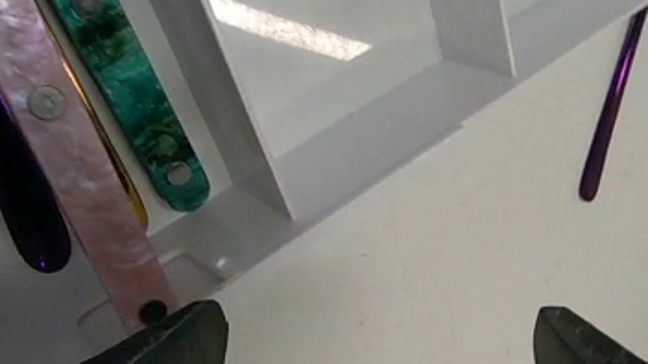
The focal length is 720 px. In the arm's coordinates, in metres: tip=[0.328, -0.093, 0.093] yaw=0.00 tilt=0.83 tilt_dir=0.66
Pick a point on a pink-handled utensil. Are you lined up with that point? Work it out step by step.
Pink-handled utensil: at (8, 60)
Where the gripper would land if lowered straight down: (289, 262)
Offset right in the picture ≈ -0.052 m
Offset up in the picture ≈ 0.054 m
Picture right, in the arm's axes = (cos(yaw), sin(yaw)) = (cos(0.00), sin(0.00)) = (1.000, 0.000)
Picture up, in the arm's axes = (-sin(yaw), cos(yaw)) = (0.000, 1.000)
Move = offset right * picture right + offset up * picture up = -0.052 * (1.000, 0.000) + 0.054 * (0.000, 1.000) = (-0.052, 0.054) m
Target = tip + move = (0.328, -0.093) + (-0.052, 0.054) = (0.276, -0.039) m
Distance to move = sqrt((-0.052)^2 + 0.054^2) = 0.075 m
Lined up (within 0.02 m)? 0.075 >= 0.02, so no
